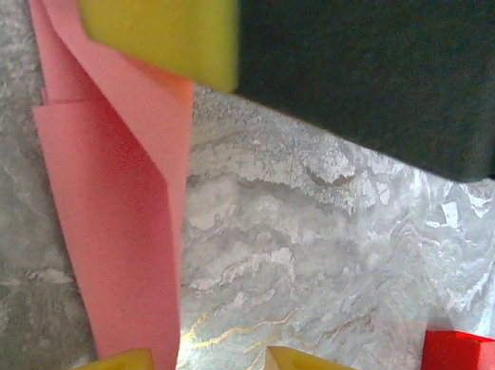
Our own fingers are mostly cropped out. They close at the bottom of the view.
Q1. The red block at <460, 360> within 6 inches of the fingers' ends?
A) No
B) Yes
A1. A

Q2. The paper at <114, 120> within 5 inches of the fingers' ends?
A) No
B) Yes
A2. B

